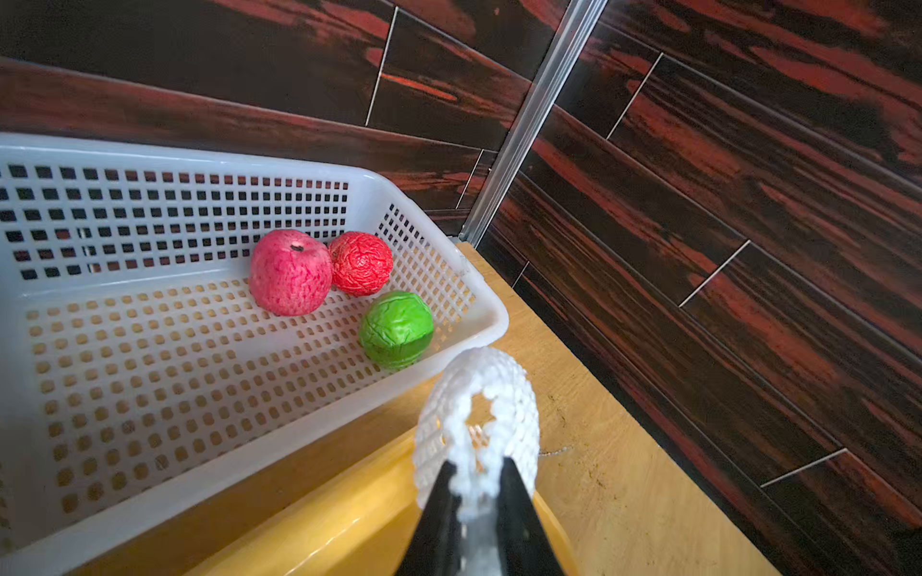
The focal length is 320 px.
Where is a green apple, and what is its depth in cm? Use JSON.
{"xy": [396, 329], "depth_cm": 29.1}
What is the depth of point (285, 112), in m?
0.29
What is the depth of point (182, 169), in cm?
26.1
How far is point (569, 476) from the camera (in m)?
0.35
